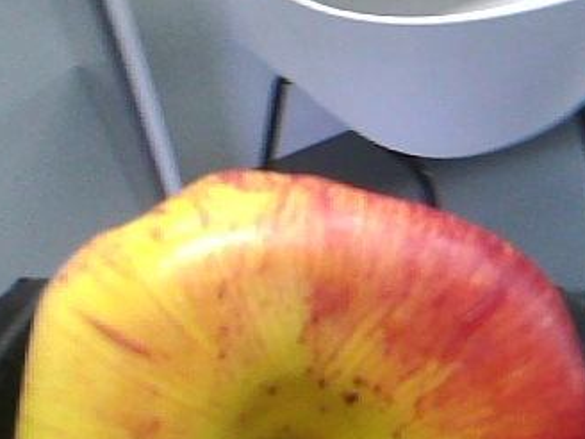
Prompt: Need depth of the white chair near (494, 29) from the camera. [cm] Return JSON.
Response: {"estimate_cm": 80.7}

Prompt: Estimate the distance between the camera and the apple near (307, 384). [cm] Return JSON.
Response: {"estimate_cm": 9.7}

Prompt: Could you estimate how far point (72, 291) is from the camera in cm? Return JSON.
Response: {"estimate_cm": 10.0}

